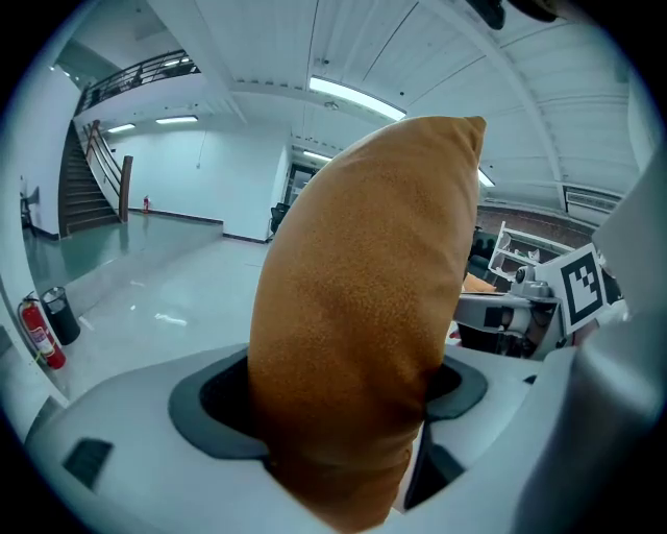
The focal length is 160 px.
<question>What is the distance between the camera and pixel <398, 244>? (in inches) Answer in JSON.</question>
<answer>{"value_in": 2.9}</answer>
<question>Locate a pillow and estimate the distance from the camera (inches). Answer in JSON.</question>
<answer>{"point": [359, 344], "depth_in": 2.9}</answer>
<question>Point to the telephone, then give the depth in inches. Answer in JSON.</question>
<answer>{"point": null, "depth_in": null}</answer>
